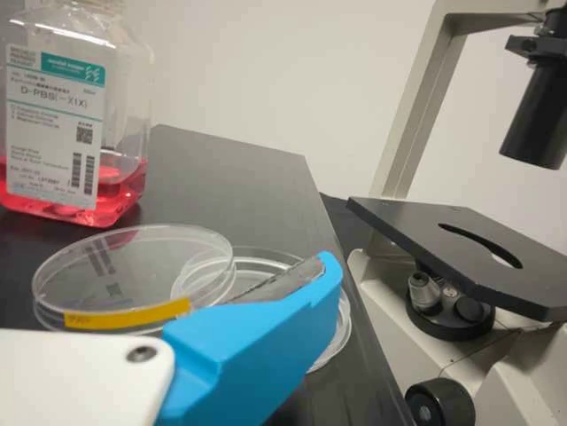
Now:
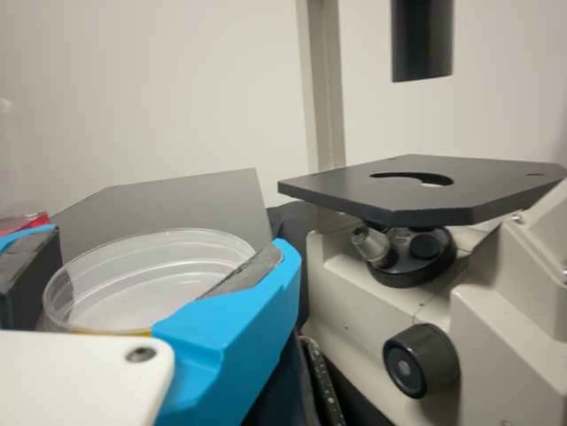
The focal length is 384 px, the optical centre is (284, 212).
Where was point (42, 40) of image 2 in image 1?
out of view
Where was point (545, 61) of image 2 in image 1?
out of view
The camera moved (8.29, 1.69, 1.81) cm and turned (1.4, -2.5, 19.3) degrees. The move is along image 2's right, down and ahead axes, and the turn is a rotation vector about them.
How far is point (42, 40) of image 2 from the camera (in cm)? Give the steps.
Match in image 1: out of view, so can't triangulate
Estimated depth ≈ 88.6 cm
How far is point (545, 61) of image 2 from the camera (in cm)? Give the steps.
Match in image 1: out of view, so can't triangulate
Estimated depth ≈ 80.5 cm
